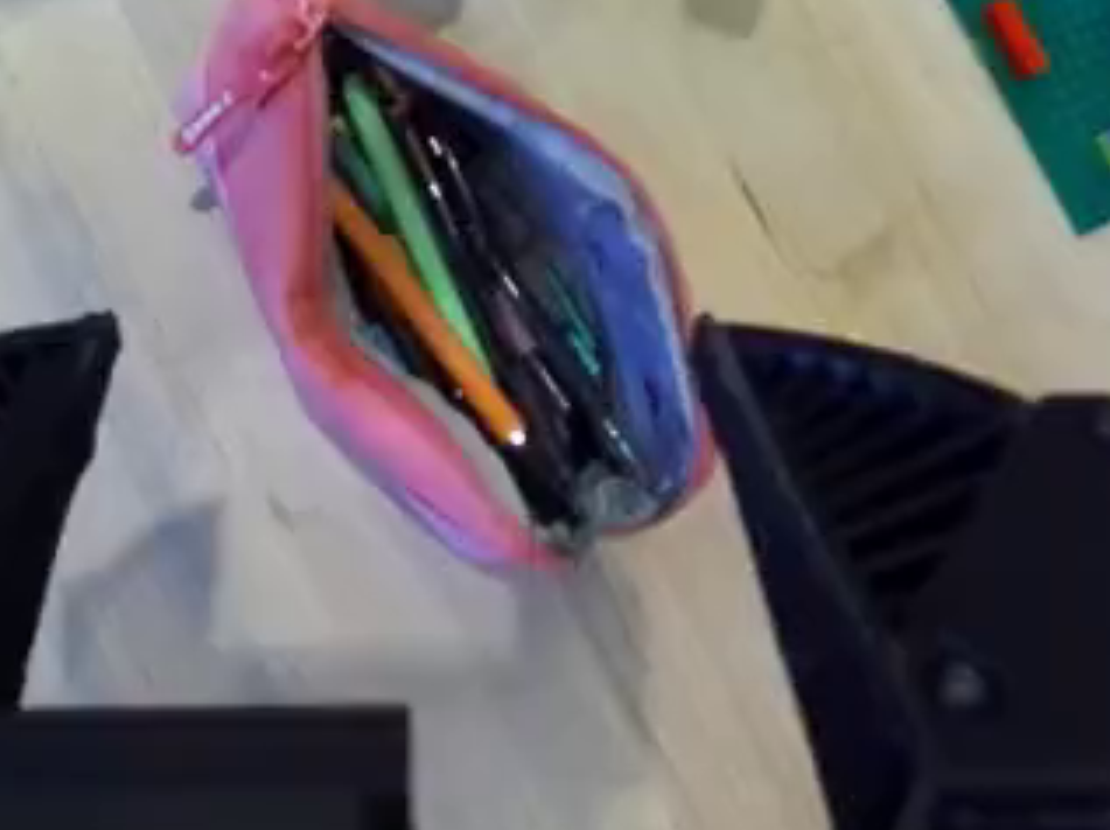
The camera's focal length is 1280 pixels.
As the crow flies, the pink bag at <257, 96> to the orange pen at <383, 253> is 6.9 cm.
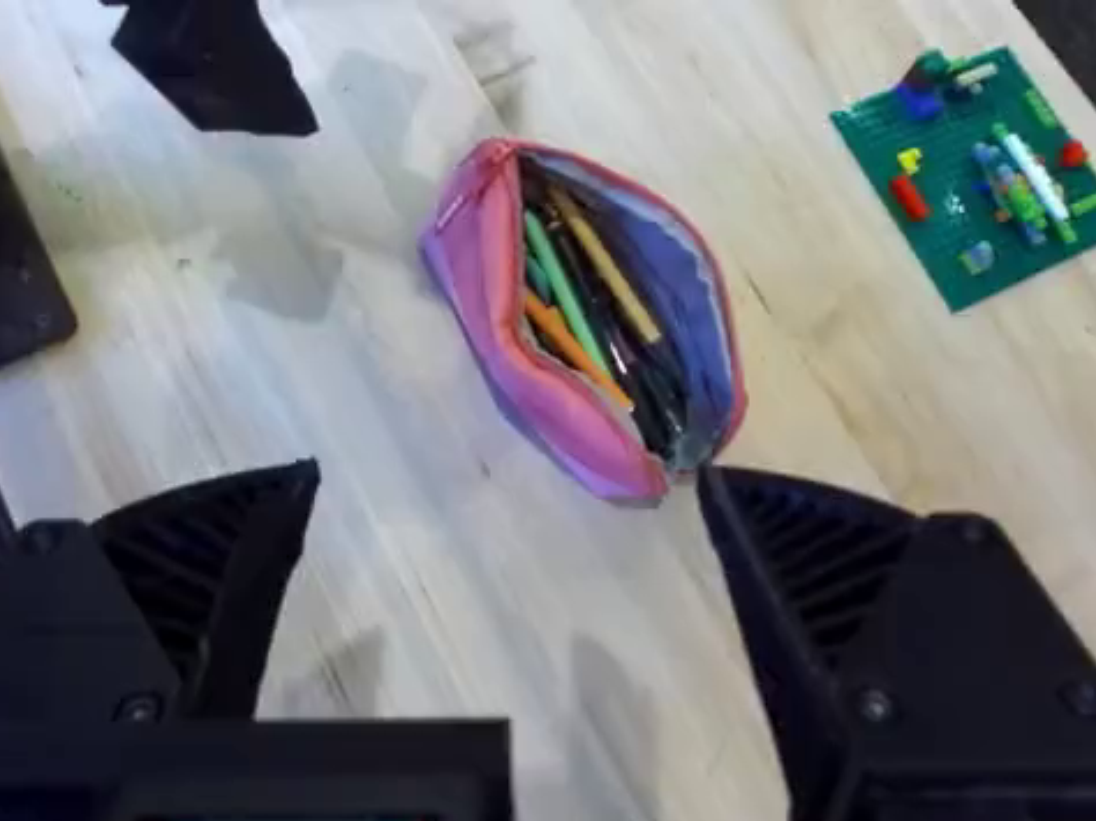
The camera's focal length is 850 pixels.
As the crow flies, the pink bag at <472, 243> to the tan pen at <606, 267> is 7.9 cm.
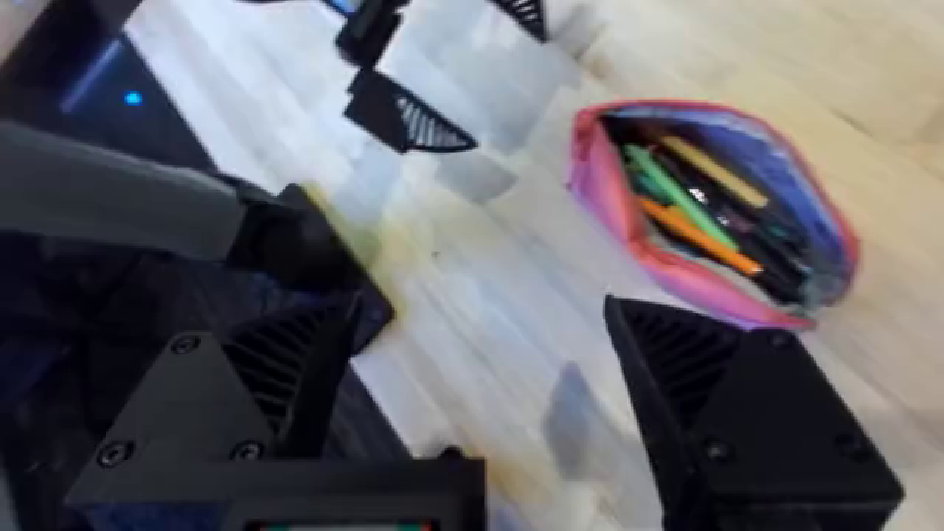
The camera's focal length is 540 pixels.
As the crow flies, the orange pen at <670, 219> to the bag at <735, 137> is 7.4 cm.
